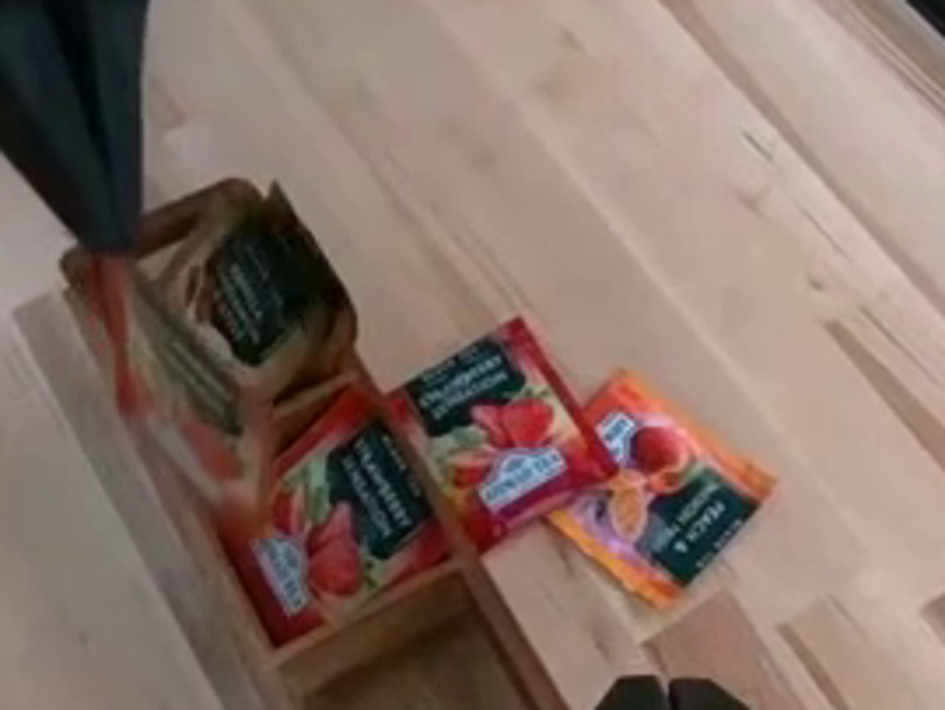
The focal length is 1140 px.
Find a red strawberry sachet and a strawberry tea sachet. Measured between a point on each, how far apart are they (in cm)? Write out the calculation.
Red strawberry sachet: pixel (488, 407), depth: about 42.5 cm
Strawberry tea sachet: pixel (659, 522), depth: about 41.2 cm
Offset in the image plane: about 7.6 cm
Depth offset = 42.5 - 41.2 = 1.3 cm
Distance = sqrt(offset in the image plane^2 + depth offset^2) = sqrt(7.6^2 + 1.3^2) = 7.7 cm
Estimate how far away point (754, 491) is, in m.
0.42
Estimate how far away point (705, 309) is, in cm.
45.2
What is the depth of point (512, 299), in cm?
45.2
